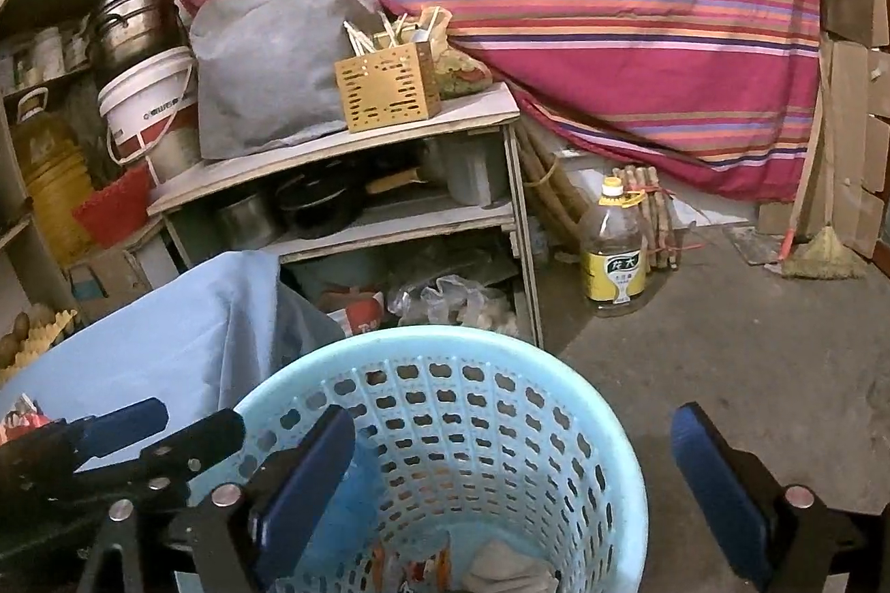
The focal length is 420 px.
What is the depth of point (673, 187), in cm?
119.4
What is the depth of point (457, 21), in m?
0.802
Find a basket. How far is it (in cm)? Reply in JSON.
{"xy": [386, 87], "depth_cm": 60.1}
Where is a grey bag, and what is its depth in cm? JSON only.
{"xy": [268, 50], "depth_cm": 58.2}
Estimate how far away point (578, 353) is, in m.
0.951
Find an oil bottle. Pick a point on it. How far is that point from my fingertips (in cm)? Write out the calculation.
Where the fingertips would meet: at (511, 412), depth: about 12.9 cm
Oil bottle: at (612, 232), depth: about 93.9 cm
Forward = object depth - fingertip depth = 93.9 - 12.9 = 81.0 cm
Right of the fingertips: about 23.9 cm
Down from the fingertips: about -18.3 cm
Distance = sqrt(forward^2 + right^2 + down^2) = sqrt(81.0^2 + 23.9^2 + (-18.3)^2) = 86.4 cm
